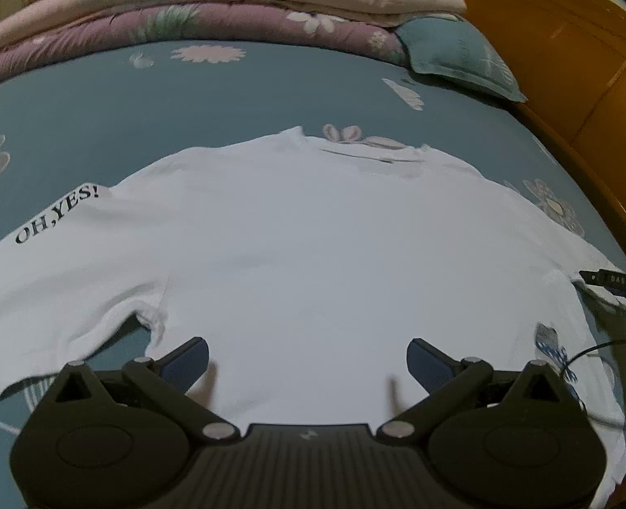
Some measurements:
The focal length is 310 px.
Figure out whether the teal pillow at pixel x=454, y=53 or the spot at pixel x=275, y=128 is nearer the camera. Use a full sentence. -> Measured from the camera, the closer of the spot at pixel x=275, y=128 and the teal pillow at pixel x=454, y=53 is the spot at pixel x=275, y=128.
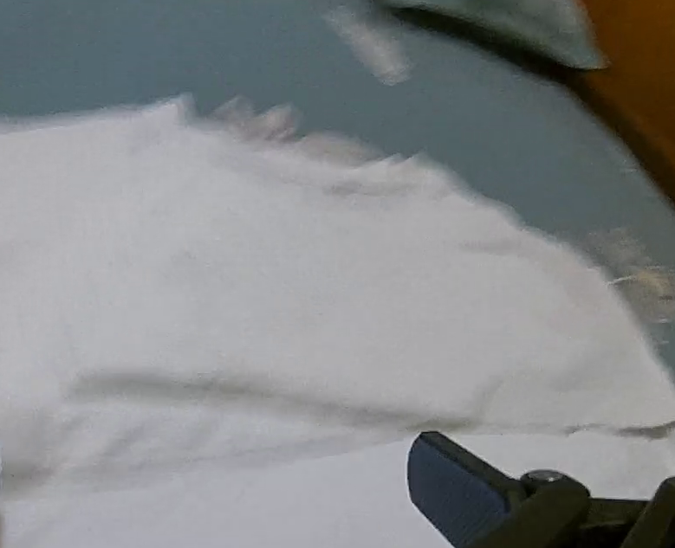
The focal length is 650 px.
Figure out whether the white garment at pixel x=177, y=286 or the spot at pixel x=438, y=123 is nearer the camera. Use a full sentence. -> Measured from the camera, the closer of the spot at pixel x=438, y=123 and the white garment at pixel x=177, y=286 is the white garment at pixel x=177, y=286.
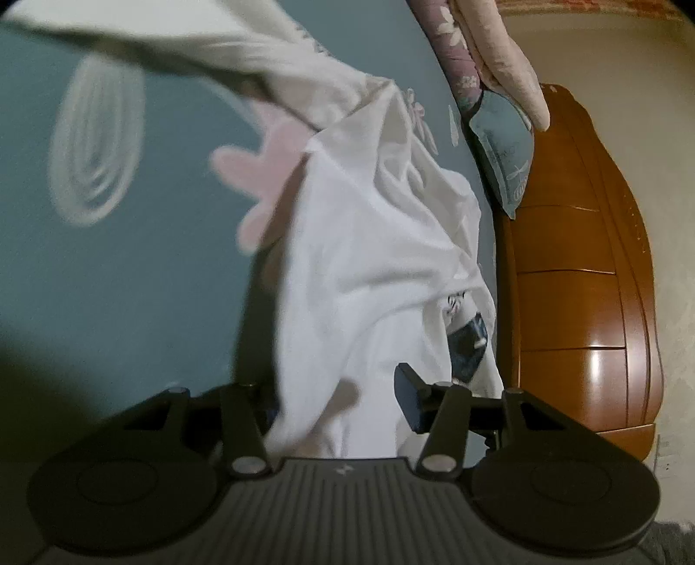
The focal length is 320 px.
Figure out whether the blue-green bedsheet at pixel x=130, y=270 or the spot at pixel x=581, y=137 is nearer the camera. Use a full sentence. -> Measured from the camera, the closer of the spot at pixel x=581, y=137 and the blue-green bedsheet at pixel x=130, y=270 is the blue-green bedsheet at pixel x=130, y=270.
